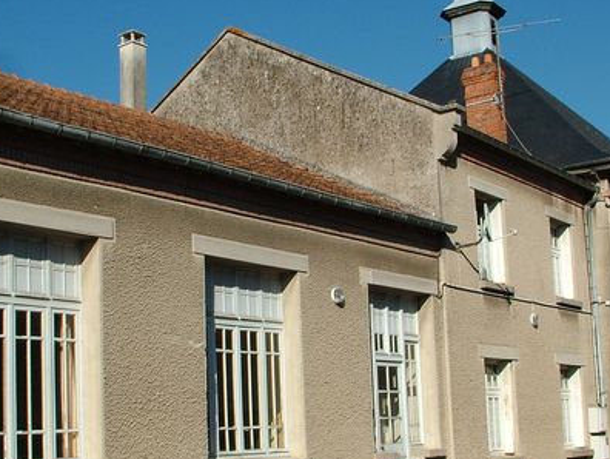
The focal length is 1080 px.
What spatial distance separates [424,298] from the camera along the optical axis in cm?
1492

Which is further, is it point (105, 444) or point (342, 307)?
point (342, 307)

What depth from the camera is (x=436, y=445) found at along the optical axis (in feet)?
47.8

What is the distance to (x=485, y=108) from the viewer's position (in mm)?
18820

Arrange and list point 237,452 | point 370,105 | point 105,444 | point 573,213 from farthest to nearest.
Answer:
point 573,213 → point 370,105 → point 237,452 → point 105,444

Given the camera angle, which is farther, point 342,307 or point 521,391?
point 521,391

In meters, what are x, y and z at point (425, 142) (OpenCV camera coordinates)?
(1.72, -1.24, 15.49)

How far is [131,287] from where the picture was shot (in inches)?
408

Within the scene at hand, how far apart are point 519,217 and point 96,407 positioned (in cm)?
952

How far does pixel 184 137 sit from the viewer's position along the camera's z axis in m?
13.5

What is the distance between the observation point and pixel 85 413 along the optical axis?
9871 mm

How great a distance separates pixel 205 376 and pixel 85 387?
154 cm

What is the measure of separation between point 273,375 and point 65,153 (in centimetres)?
379

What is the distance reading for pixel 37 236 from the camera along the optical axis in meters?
9.84

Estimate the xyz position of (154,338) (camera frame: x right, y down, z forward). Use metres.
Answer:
(-1.47, 1.06, 10.52)

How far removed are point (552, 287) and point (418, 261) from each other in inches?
176

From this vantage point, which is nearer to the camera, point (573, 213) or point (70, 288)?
point (70, 288)

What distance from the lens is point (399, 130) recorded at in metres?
15.8

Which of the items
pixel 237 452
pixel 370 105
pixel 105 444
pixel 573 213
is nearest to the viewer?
pixel 105 444

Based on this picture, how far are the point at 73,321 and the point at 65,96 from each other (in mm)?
4361

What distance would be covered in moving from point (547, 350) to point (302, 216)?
6714 millimetres

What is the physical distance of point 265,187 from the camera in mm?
12024

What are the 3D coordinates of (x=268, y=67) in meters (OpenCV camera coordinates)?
(-0.58, -2.61, 17.52)
